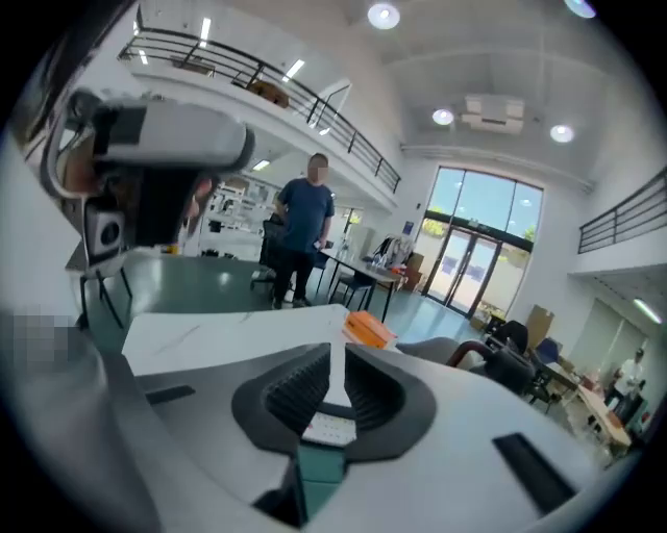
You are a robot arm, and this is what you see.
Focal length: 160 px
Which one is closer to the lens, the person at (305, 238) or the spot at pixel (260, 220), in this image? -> That would be the person at (305, 238).
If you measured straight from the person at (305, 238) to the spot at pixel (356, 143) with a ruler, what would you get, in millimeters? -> Approximately 3117 millimeters.
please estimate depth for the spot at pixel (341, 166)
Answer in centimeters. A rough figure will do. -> Its depth is about 299 centimeters.
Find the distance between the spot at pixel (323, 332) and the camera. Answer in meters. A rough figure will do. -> About 0.46 meters.
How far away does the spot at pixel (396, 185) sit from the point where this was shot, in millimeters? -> It's roughly 4508 millimeters from the lens.
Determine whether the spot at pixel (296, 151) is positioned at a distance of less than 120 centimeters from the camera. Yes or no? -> no
